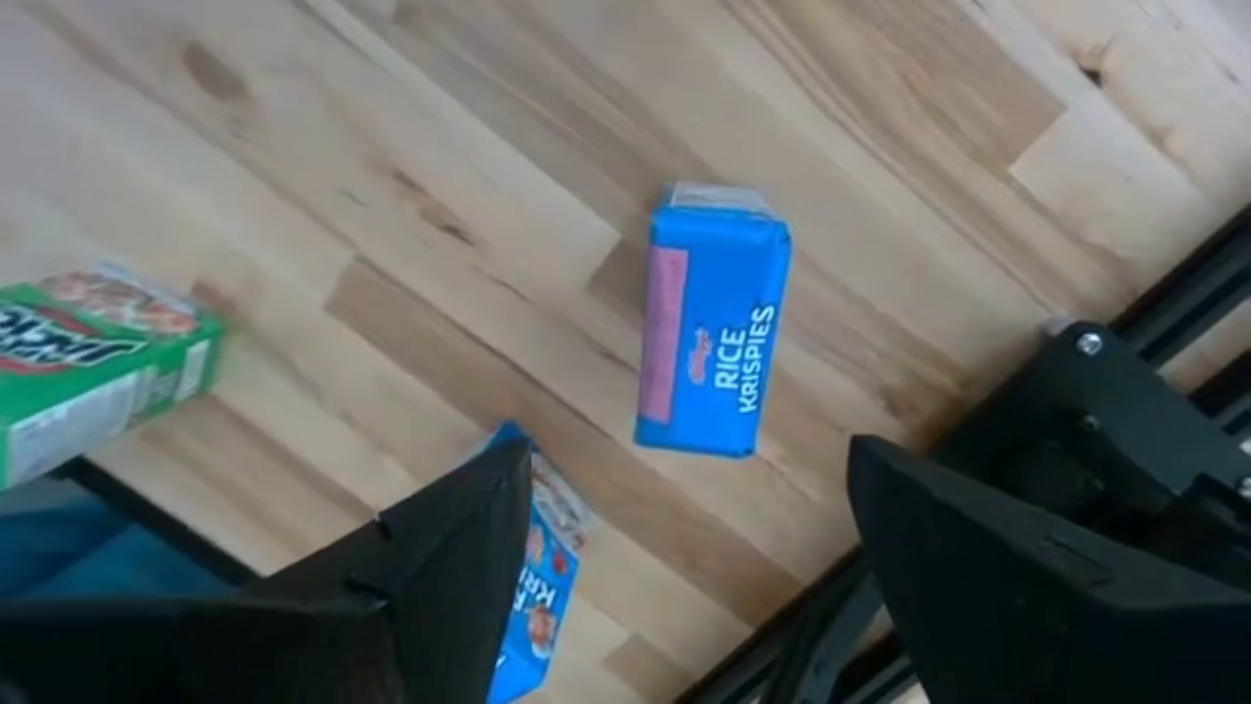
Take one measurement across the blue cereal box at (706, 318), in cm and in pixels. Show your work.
True size: about 3.9 cm
Endpoints: (647, 311), (777, 327)
Size in the image = sqrt((777 - 647)^2 + (327 - 311)^2) = 131 px
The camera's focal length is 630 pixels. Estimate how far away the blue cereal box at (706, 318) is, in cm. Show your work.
Depth = focal length * true size / size in the image = 630 * 3.9 / 131 = 18.8 cm
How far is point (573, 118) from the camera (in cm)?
29.1
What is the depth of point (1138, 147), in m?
0.270
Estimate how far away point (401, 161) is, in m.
0.306
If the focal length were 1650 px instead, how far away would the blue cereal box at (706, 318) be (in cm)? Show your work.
Depth = focal length * true size / size in the image = 1650 * 3.9 / 131 = 49.1 cm
